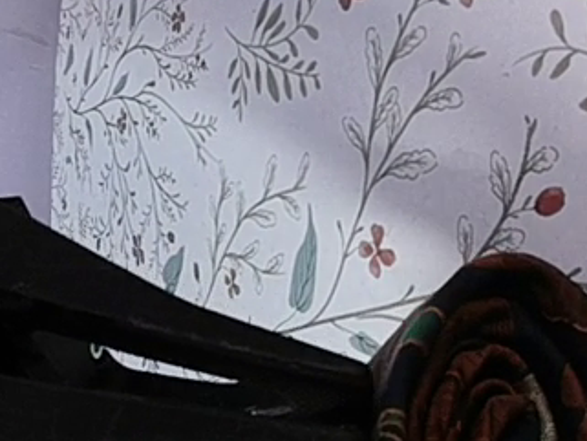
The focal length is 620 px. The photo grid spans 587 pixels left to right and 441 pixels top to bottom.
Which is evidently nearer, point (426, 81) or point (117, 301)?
point (117, 301)

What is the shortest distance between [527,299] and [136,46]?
274 mm

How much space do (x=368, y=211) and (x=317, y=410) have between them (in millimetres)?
79

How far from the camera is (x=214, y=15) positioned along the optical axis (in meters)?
0.25

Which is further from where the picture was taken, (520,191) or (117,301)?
(520,191)

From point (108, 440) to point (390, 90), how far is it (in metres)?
0.12

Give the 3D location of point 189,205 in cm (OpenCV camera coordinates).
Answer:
(-4.6, -0.7, 27.4)

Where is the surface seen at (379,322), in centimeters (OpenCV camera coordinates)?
(2.4, 2.8, 17.1)

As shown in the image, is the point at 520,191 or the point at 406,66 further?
the point at 406,66

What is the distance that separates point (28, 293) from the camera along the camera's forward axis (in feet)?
0.31

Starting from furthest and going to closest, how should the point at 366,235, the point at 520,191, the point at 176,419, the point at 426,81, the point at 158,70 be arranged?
1. the point at 158,70
2. the point at 366,235
3. the point at 426,81
4. the point at 520,191
5. the point at 176,419

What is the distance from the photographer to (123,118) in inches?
13.73

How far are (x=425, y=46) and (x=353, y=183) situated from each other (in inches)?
1.80

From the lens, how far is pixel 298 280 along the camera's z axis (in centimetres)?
20.3

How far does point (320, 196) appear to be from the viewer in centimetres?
19.2

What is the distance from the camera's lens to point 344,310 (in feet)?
0.60

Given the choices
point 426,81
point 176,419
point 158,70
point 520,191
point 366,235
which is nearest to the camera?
point 176,419

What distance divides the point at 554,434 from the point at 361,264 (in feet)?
0.29

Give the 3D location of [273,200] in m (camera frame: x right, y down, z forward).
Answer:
(-0.007, -0.007, 0.215)

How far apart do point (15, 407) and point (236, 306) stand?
0.16m

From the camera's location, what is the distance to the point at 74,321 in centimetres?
9.8

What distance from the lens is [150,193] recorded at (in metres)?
0.31

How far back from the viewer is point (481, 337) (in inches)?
4.09
